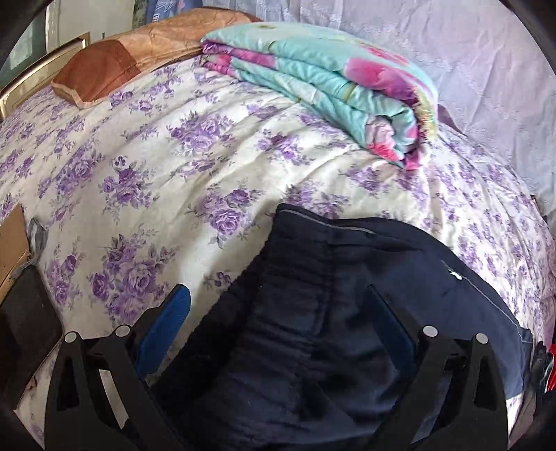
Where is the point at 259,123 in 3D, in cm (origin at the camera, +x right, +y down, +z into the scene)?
(-2.0, -12.1, 22.8)

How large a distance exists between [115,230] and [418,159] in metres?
0.352

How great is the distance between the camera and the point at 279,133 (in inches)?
8.89

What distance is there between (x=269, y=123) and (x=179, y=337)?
9.09 inches

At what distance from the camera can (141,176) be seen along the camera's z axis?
163mm

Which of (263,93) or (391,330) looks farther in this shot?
(263,93)

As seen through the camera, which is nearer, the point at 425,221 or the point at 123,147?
the point at 123,147

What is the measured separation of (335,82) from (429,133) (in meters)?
0.145

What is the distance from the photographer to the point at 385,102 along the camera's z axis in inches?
8.43

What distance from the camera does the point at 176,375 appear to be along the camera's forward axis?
0.086 metres

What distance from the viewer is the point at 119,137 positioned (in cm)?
18.1

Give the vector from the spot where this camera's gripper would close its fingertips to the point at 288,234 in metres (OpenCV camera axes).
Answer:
(0.008, -0.030, 0.017)

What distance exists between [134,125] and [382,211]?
0.297 m

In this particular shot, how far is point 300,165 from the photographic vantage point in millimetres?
209

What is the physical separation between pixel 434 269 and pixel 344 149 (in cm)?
17.3

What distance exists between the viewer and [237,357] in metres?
0.094

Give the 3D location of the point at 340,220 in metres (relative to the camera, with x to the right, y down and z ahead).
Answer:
(0.053, -0.006, 0.174)

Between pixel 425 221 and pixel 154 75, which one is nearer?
pixel 425 221

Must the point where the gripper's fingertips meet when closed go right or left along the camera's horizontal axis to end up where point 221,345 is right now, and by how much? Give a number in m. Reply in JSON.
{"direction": "left", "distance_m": 0.030}

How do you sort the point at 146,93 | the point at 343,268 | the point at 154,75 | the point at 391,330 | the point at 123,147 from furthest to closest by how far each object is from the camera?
the point at 154,75 > the point at 146,93 > the point at 123,147 > the point at 343,268 > the point at 391,330

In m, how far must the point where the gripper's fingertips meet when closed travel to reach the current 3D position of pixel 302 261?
0.021

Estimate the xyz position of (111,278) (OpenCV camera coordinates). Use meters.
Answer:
(-0.118, 0.036, 0.116)

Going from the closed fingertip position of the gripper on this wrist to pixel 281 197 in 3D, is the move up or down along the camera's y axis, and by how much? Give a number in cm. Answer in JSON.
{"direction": "up", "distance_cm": 6.1}

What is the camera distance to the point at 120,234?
0.135 meters

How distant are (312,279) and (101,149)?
25.3 centimetres

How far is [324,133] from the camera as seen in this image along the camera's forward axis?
251 mm

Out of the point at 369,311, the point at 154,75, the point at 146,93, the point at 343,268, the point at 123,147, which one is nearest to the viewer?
the point at 369,311
